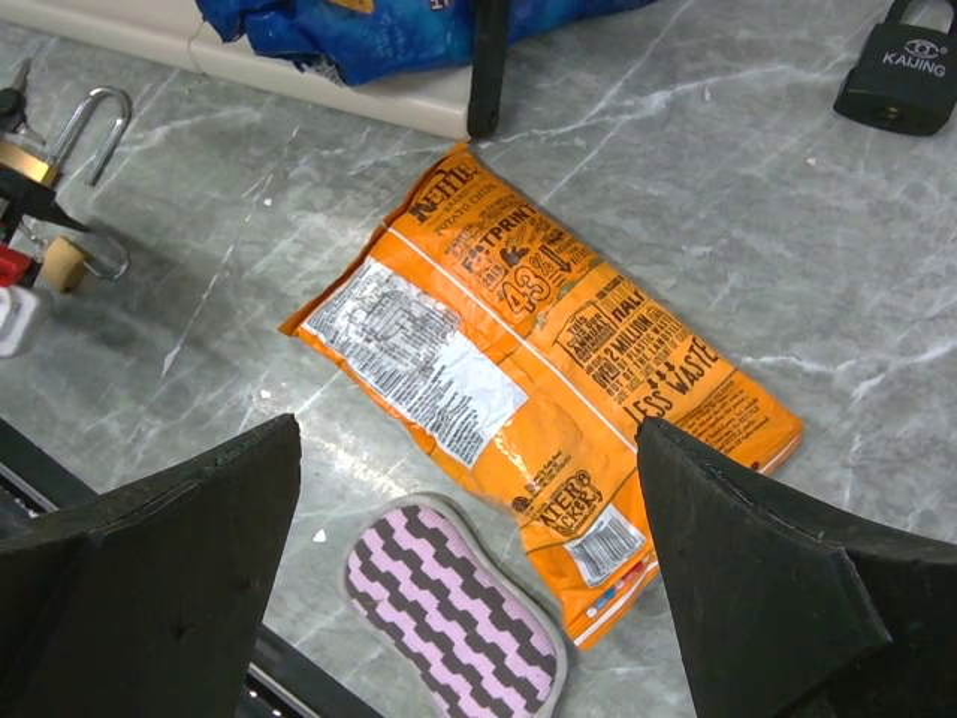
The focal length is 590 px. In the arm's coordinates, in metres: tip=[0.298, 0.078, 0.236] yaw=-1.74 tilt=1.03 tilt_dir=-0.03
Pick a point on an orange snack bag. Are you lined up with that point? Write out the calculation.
Orange snack bag: at (540, 374)
Going straight down, the gripper lands at: (559, 435)
Error right in the image: about -0.010 m
Error up in the image: about 0.035 m
Image right, in the arm's axes = (cos(yaw), sin(yaw)) = (cos(-1.74), sin(-1.74)) = (-0.168, -0.986)
Image up, in the arm's axes = (-sin(yaw), cos(yaw)) = (0.986, -0.168)
Move = error right * image right + error up * image up = -0.010 * (-0.168, -0.986) + 0.035 * (0.986, -0.168) = (0.036, 0.004) m
Goal = tip + move = (0.298, 0.078) + (0.036, 0.004) = (0.334, 0.082) m
Length of the move = sqrt(0.036^2 + 0.004^2) = 0.036 m
Lined up (within 0.02 m)? 0.036 >= 0.02, so no
